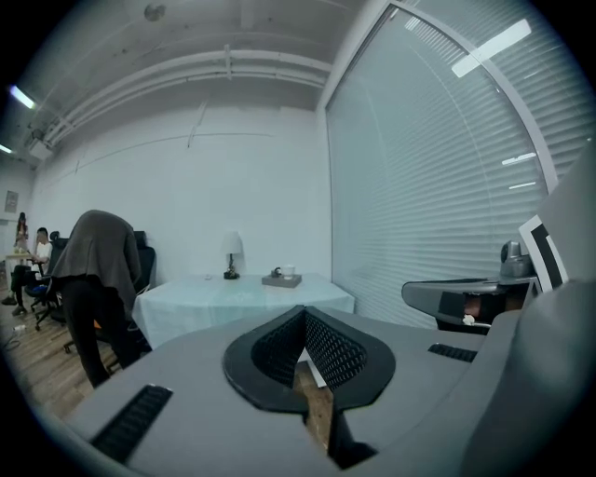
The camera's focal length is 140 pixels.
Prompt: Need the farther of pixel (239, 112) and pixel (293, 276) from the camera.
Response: Pixel (239, 112).

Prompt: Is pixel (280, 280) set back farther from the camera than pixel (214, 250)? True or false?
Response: False.

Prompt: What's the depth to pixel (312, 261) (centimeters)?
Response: 132.7 cm.

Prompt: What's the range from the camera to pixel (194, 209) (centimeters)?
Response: 106.3 cm.

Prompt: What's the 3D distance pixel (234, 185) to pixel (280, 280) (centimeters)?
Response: 92.0 cm.

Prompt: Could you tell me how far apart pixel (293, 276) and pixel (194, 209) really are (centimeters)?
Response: 104.6 cm.

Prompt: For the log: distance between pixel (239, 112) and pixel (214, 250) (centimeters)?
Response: 147.5 cm.

